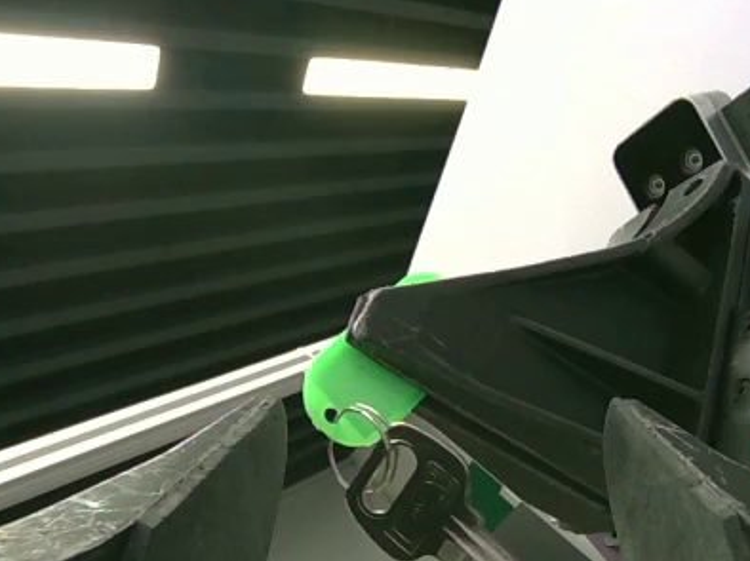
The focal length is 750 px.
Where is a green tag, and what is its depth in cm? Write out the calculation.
Position in the image: (343, 379)
Edge pixels: (326, 435), (378, 365)
Span in the image = sqrt((378 - 326)^2 + (435 - 365)^2) = 87 px
Actual span ≈ 1.8 cm
Distance from the camera = focal length * actual span / span in the image = 750 * 1.8 / 87 = 15.5 cm
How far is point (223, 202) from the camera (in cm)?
258.7
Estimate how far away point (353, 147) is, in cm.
288.1
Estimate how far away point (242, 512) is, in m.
0.117
